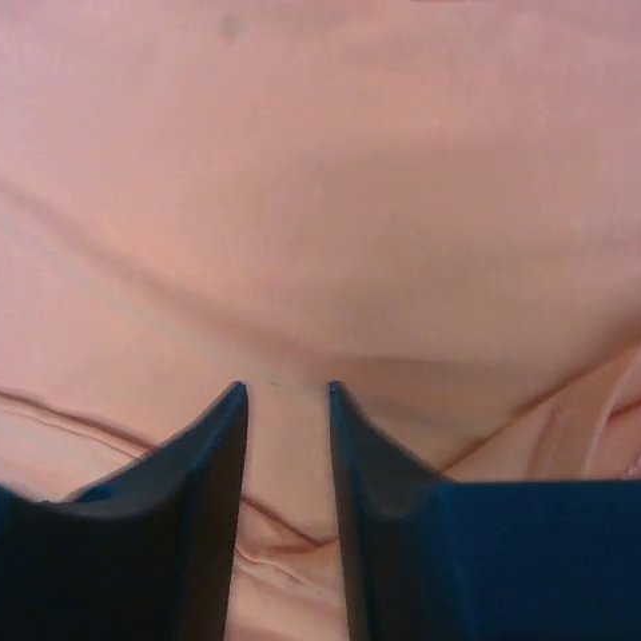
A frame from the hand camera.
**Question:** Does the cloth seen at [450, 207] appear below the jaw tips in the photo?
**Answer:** No.

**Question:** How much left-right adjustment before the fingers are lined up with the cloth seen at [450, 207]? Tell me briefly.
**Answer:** Roughly 5.0 cm right for the cloth seen at [450, 207].

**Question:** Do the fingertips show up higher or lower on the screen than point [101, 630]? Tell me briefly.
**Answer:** In the picture, the fingertips appear higher than point [101, 630].

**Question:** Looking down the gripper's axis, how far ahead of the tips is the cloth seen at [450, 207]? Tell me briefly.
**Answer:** Approximately 4.7 cm.

